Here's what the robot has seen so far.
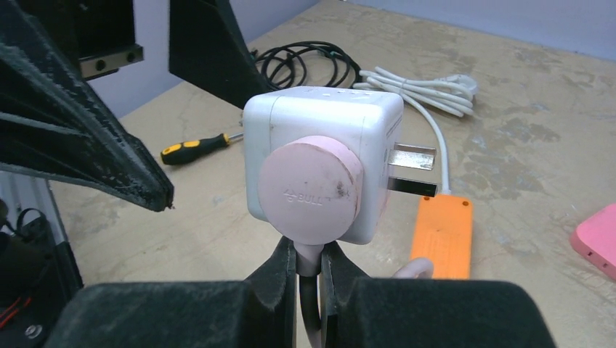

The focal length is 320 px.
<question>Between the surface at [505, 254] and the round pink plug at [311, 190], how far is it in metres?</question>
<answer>roughly 0.277 m</answer>
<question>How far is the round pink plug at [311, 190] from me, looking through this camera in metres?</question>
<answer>roughly 0.102 m</answer>
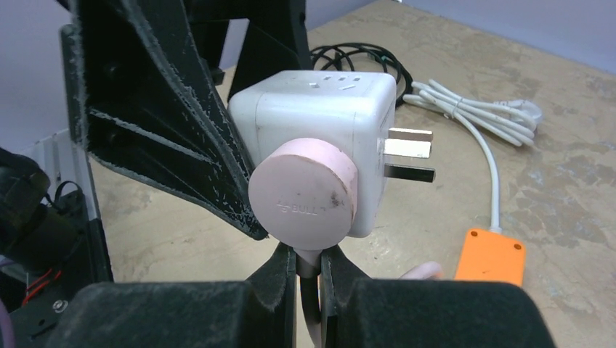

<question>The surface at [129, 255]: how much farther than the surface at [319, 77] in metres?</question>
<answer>roughly 0.257 m</answer>
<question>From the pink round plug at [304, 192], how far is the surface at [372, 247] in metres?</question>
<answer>roughly 0.255 m</answer>
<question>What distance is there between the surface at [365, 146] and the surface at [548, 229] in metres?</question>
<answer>roughly 0.314 m</answer>
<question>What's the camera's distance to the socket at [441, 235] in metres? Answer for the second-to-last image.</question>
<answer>roughly 0.289 m</answer>
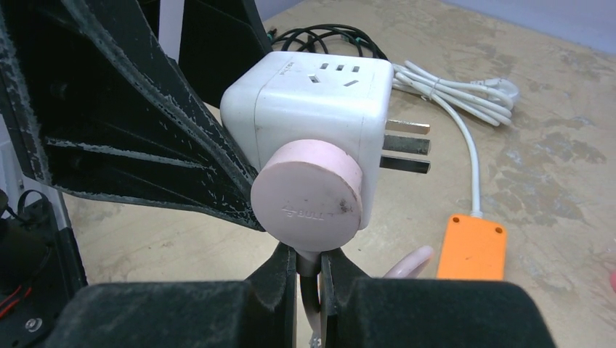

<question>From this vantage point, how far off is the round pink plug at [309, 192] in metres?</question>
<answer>roughly 0.096 m</answer>
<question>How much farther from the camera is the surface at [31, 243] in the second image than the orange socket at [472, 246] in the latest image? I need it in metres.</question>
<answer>0.064 m</answer>
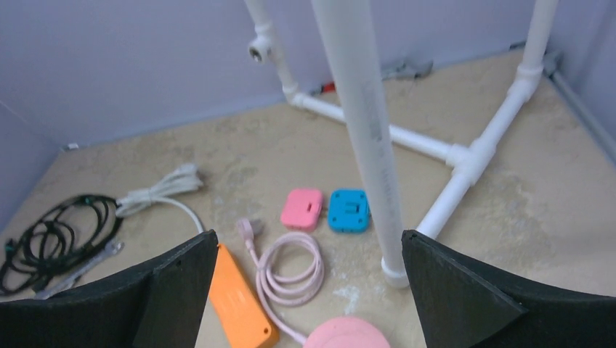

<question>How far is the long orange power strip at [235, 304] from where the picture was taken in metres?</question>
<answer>roughly 0.389 m</answer>
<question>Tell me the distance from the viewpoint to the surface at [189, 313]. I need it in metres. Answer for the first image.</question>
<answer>roughly 0.032 m</answer>
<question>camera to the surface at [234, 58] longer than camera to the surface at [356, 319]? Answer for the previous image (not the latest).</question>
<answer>yes</answer>
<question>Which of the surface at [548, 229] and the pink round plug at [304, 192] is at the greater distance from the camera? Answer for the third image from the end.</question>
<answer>the surface at [548, 229]</answer>
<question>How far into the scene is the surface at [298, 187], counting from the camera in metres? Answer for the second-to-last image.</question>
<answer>roughly 0.096 m</answer>
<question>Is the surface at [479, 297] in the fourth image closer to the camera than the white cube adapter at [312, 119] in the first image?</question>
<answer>yes</answer>
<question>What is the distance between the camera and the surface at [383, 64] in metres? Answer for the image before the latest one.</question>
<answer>roughly 0.125 m</answer>
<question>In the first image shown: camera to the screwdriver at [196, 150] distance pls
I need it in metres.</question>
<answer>roughly 0.459 m</answer>
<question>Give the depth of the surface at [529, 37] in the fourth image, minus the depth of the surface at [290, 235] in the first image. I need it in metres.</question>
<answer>0.327 m</answer>
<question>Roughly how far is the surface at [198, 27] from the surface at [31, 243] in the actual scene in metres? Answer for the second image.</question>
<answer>roughly 0.346 m</answer>
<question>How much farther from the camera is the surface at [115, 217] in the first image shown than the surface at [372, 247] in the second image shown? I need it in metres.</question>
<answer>0.097 m</answer>
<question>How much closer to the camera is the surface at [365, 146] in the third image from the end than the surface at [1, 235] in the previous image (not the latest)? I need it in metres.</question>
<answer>0.218 m</answer>
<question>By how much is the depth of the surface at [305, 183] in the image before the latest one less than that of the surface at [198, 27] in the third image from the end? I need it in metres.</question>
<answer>0.056 m</answer>
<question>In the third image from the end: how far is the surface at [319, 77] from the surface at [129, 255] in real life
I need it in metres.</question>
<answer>roughly 0.366 m</answer>
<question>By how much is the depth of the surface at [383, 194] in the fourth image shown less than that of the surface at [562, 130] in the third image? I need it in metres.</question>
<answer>0.138 m</answer>
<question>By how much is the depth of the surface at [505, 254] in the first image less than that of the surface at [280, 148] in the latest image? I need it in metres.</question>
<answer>0.293 m</answer>
